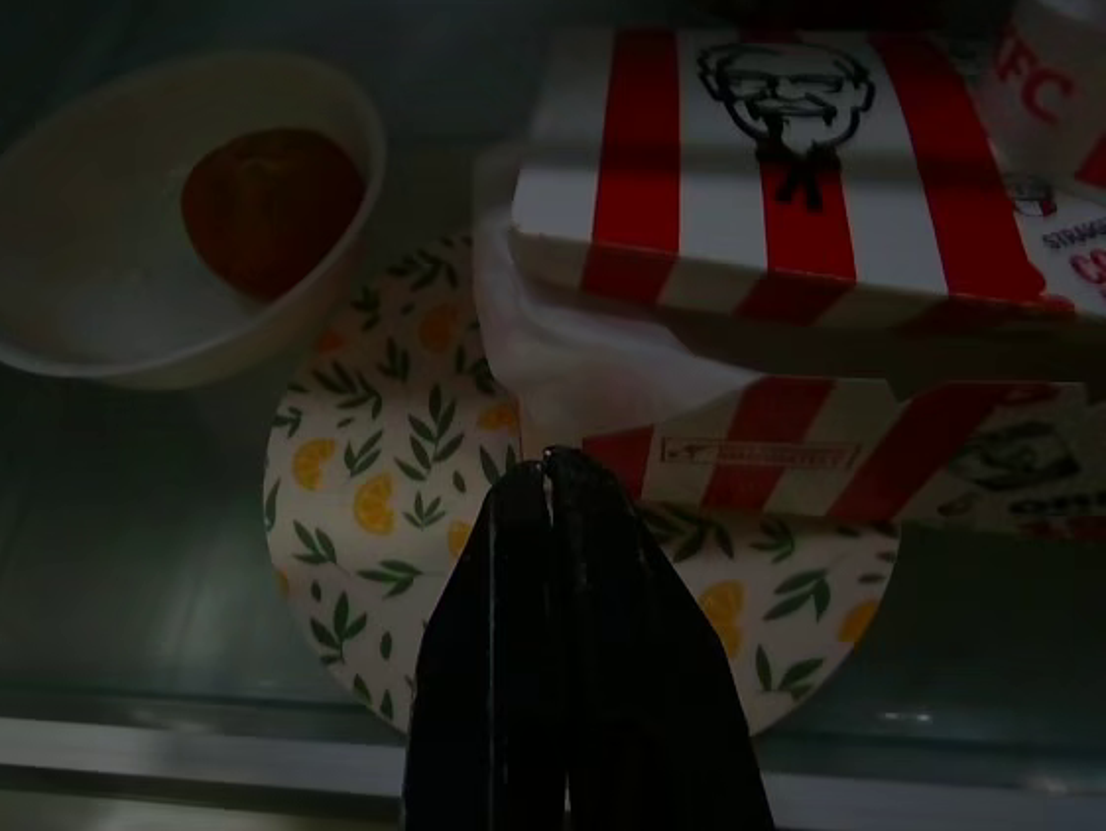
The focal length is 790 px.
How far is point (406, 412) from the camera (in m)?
0.206
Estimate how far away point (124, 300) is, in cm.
23.4
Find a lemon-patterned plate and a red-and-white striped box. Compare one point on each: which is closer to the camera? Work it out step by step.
Lemon-patterned plate: at (394, 432), depth ≈ 20.3 cm
Red-and-white striped box: at (801, 180), depth ≈ 12.8 cm
Compare the depths: 12.8 < 20.3
Answer: red-and-white striped box
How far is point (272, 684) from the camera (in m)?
0.185
